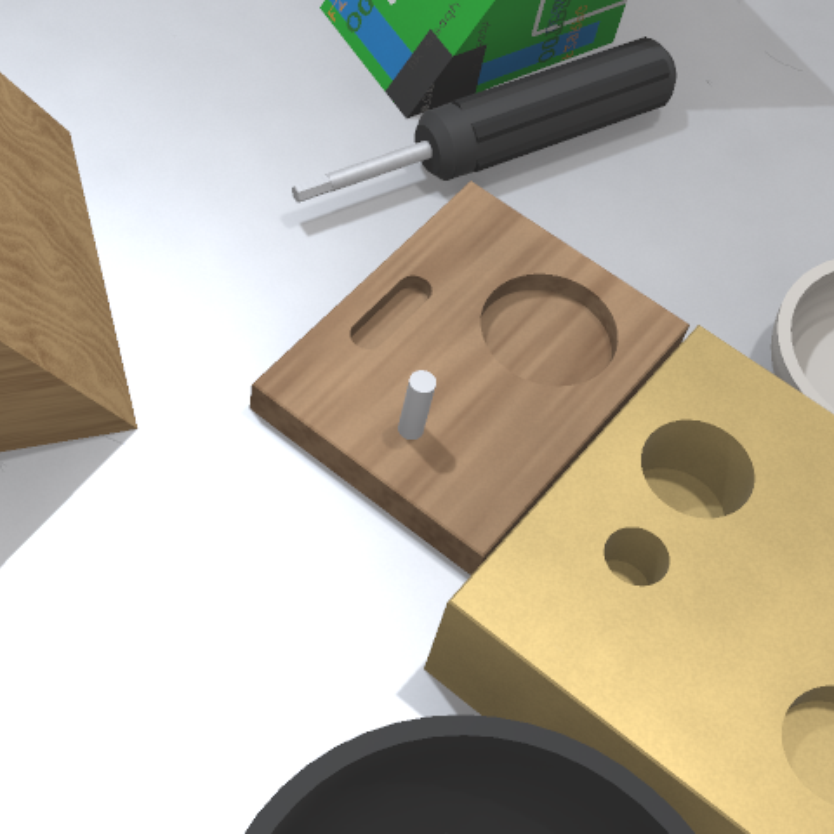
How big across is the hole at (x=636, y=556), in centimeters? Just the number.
1.4
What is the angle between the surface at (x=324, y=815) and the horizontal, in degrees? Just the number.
70
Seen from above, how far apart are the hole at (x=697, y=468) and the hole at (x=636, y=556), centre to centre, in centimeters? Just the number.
2.8
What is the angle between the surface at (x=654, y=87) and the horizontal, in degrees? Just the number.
69
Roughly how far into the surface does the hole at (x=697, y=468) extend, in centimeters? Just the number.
2.1
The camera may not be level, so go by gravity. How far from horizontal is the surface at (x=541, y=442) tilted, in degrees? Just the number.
0
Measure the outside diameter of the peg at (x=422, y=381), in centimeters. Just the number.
0.6
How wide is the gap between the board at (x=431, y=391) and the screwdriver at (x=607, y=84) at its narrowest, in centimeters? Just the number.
0.5
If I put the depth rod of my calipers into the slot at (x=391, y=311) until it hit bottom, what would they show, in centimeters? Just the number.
0.5
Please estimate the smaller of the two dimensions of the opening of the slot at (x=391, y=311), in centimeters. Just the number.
0.9
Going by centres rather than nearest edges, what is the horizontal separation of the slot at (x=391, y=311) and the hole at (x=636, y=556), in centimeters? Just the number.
9.3
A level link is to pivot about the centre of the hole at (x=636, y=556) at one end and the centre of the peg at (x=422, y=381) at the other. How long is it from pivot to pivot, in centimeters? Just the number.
6.3
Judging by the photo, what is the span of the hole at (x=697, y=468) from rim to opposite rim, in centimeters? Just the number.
2.6
